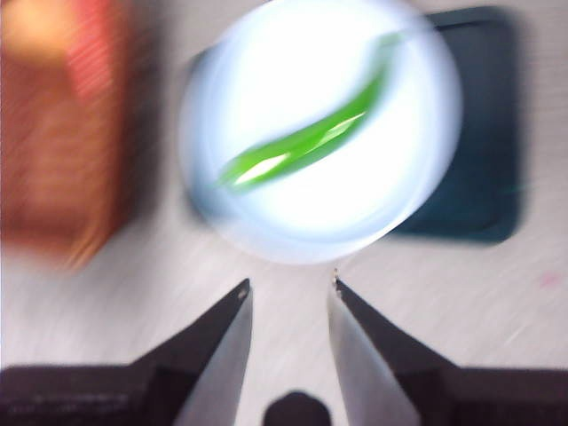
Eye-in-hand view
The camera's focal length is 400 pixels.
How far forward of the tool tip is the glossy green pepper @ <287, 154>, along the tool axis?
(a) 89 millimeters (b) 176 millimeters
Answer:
b
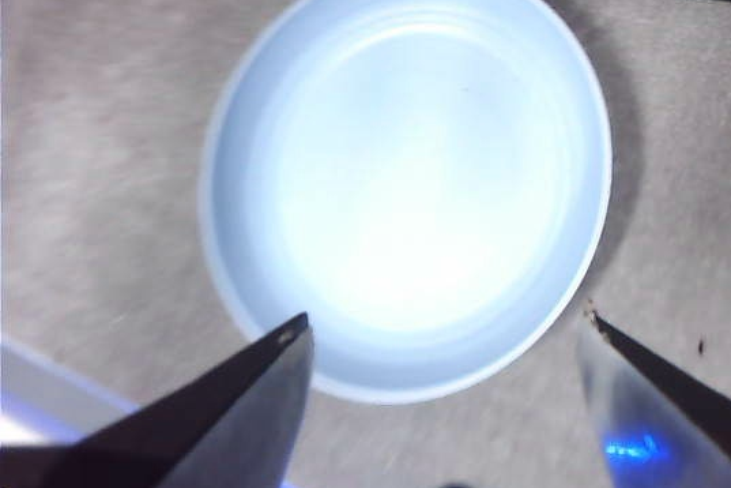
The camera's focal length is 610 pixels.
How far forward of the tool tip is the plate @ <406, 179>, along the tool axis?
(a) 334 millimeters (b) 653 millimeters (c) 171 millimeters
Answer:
c
